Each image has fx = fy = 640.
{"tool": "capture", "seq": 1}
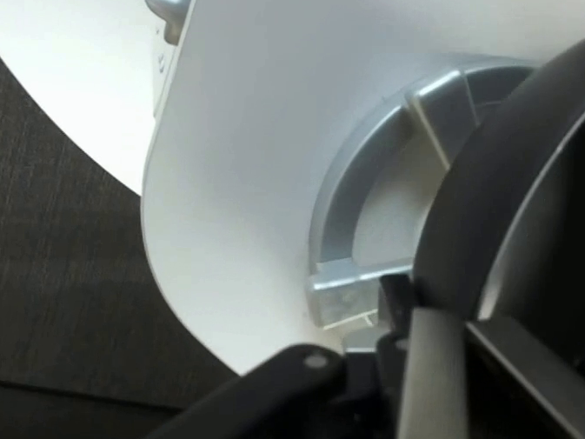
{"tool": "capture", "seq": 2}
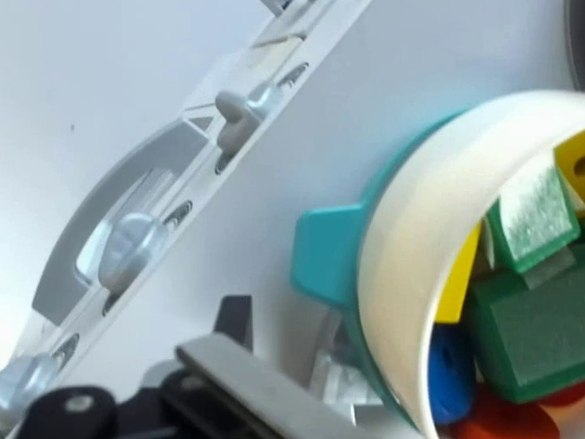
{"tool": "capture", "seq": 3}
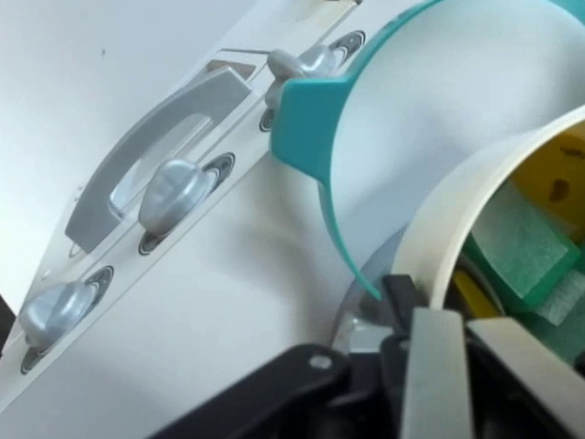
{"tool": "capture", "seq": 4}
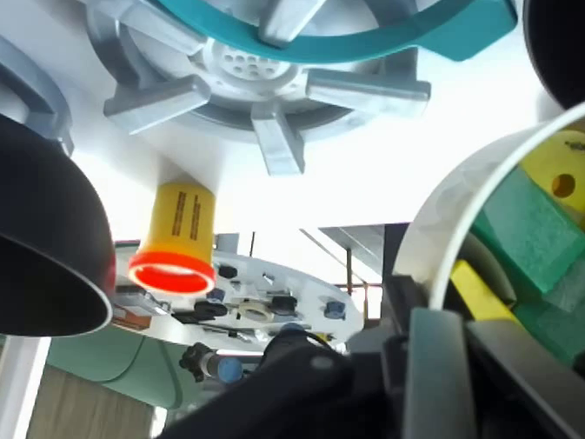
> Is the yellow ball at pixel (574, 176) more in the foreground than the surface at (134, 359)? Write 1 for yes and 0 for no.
1
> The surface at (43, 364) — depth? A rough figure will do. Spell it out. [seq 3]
Twenty-four centimetres
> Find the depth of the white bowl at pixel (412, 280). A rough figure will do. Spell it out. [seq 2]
Sixteen centimetres
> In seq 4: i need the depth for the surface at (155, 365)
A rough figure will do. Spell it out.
Three hundred one centimetres
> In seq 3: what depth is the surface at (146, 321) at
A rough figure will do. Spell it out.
Twenty-four centimetres
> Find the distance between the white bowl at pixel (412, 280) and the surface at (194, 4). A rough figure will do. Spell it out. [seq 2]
Fifty-one centimetres
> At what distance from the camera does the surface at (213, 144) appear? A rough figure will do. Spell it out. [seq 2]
Thirty-one centimetres
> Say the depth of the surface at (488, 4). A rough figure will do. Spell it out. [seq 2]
Twenty-three centimetres
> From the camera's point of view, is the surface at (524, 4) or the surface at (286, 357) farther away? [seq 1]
The surface at (524, 4)
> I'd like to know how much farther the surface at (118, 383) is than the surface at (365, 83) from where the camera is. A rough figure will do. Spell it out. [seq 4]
Two hundred eighty-three centimetres
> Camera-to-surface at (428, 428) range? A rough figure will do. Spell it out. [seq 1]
Nine centimetres
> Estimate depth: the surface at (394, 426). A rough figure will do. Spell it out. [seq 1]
Nine centimetres
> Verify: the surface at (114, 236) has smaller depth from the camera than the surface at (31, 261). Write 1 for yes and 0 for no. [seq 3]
1
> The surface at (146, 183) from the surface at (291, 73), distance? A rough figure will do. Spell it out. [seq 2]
Ten centimetres
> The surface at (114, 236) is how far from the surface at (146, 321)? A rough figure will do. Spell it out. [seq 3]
Ten centimetres
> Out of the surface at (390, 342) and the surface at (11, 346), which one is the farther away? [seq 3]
The surface at (11, 346)
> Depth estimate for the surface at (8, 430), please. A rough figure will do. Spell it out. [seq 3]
Twenty-four centimetres
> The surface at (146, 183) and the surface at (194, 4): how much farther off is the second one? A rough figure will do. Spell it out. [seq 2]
Twenty-nine centimetres
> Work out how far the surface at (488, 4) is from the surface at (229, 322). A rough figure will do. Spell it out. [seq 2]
Sixteen centimetres
